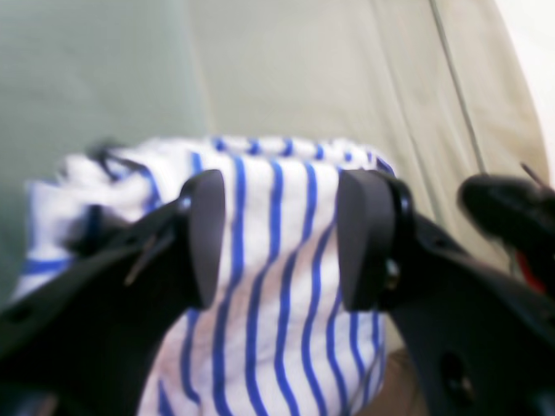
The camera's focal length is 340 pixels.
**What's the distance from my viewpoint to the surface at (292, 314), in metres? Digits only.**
0.234

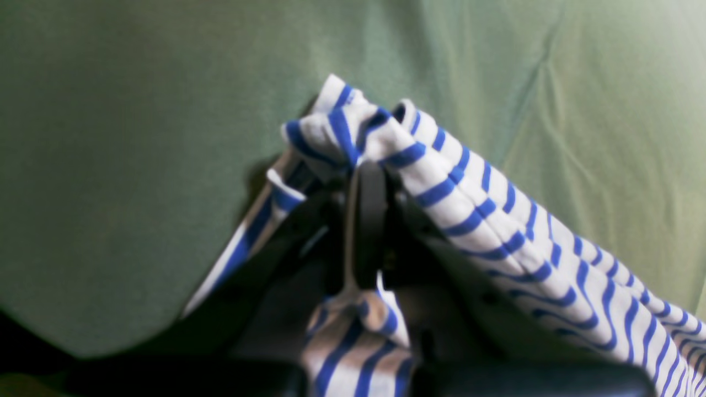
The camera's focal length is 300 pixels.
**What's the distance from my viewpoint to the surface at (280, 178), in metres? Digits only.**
0.131

